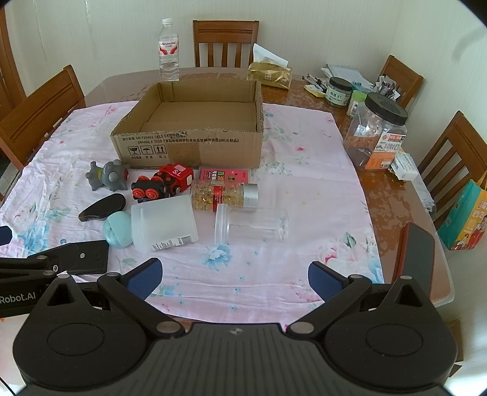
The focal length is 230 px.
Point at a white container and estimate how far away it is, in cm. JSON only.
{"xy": [164, 223], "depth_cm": 26.9}
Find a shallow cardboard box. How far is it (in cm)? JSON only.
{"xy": [191, 122], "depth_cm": 44.7}
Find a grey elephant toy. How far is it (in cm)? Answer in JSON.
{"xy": [114, 175], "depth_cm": 32.5}
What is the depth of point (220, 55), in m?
1.150
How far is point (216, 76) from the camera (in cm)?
65.5
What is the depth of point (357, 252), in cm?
29.6
